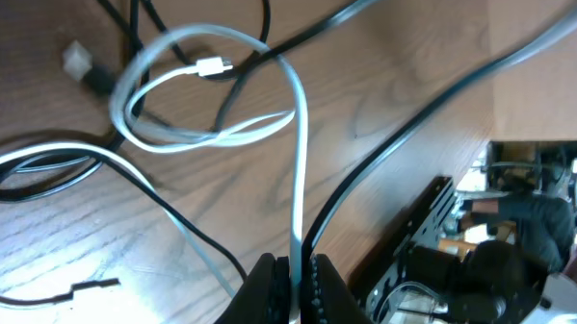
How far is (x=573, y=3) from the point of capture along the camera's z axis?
0.60 metres

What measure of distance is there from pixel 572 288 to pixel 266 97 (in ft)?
1.17

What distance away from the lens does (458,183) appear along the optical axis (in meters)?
0.62

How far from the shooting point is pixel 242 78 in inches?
10.13

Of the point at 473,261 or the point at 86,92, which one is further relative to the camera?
the point at 473,261

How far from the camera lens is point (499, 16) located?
68.3 centimetres

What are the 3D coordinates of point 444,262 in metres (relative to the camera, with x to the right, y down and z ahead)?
(0.188, 0.122, 0.372)

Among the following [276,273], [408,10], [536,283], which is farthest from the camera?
[408,10]

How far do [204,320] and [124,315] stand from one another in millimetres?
63

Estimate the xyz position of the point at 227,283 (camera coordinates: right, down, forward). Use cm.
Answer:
(-5.0, 10.1, 26.1)

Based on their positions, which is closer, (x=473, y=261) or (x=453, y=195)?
(x=473, y=261)

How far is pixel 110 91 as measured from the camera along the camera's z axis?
193 millimetres

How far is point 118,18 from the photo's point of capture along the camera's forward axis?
7.60 inches

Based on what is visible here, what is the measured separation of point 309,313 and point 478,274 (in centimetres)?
33.1

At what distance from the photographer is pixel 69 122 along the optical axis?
0.18 meters

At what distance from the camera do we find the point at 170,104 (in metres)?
0.22

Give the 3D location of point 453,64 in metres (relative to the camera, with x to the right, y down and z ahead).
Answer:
(0.304, -0.180, 0.567)

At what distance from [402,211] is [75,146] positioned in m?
0.41

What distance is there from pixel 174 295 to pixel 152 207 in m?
0.07

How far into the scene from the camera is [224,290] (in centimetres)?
25.9

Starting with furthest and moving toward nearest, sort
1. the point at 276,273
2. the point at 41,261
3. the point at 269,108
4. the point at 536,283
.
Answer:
the point at 536,283 > the point at 269,108 > the point at 41,261 > the point at 276,273

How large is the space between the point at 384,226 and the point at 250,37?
0.31 metres
